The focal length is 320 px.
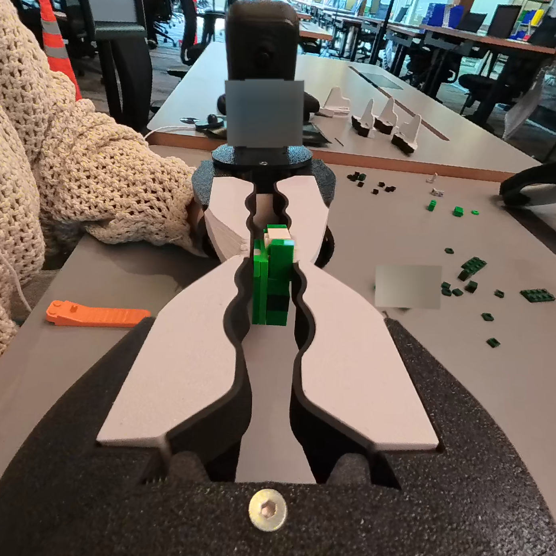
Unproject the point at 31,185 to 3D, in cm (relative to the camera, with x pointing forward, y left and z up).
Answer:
(24.7, 18.9, 7.1)

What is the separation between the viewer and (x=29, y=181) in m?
0.245

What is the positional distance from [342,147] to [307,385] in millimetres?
573

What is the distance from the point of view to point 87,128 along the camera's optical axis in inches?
12.47

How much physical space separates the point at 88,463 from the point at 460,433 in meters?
0.071

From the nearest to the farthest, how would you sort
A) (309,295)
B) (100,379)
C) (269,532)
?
(269,532) → (100,379) → (309,295)

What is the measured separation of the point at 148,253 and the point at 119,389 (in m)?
0.270

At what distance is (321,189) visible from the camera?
20.3 centimetres

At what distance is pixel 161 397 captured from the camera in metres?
0.070

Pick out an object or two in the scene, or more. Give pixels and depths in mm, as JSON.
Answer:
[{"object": "orange brick separator", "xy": [95, 315], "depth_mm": 245}]

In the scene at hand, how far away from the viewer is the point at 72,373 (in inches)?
8.39

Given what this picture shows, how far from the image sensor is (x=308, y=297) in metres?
0.103

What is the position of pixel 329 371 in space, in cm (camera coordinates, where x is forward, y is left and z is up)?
(7.7, -1.2, -2.2)

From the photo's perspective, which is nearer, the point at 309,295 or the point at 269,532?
the point at 269,532

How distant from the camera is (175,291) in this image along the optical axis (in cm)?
28.4

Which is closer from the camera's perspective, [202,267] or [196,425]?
[196,425]

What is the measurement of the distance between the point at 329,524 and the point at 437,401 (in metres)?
0.038

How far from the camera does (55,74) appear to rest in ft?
1.013
